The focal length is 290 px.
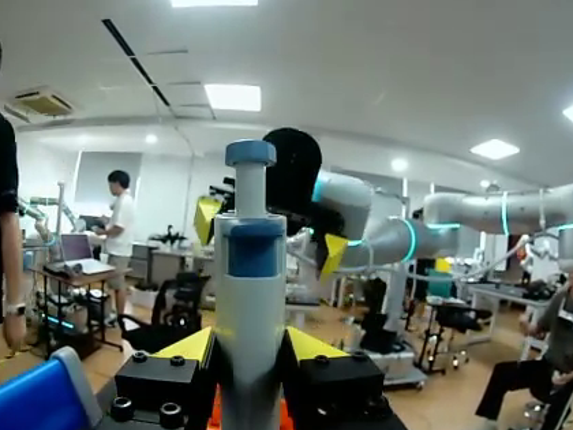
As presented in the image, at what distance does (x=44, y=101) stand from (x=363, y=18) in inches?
148.54

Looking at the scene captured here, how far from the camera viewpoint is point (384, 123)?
3.462 meters

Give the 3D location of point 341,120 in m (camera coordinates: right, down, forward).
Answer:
(0.738, -1.212, 3.585)

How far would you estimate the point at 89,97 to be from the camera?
2772mm

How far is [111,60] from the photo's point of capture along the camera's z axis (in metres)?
2.075

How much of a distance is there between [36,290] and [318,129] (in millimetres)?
4145

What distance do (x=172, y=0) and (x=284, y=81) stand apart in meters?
1.468

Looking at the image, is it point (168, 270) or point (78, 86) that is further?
point (168, 270)

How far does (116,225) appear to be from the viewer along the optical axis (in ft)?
7.832

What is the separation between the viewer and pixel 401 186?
5.735 m

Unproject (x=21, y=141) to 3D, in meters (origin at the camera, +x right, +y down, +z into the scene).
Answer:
(-4.538, -1.359, 3.332)

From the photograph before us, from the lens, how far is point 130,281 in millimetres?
4316

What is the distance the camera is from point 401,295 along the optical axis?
238.8 cm

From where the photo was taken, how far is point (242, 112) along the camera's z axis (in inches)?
139.97

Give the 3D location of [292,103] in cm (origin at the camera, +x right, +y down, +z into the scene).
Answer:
(9.7, -129.8, 320.3)

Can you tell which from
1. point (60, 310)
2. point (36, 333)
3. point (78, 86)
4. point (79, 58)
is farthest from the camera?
point (78, 86)

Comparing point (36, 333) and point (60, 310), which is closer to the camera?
point (60, 310)

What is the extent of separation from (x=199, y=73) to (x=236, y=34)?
749 mm

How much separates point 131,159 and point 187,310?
4344 millimetres

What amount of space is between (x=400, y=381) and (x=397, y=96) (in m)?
2.660

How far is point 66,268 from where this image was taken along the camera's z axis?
4.852 feet

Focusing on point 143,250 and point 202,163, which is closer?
point 143,250

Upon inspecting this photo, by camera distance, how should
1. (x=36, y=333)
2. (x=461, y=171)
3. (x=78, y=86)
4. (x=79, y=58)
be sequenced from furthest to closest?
(x=461, y=171) → (x=78, y=86) → (x=79, y=58) → (x=36, y=333)
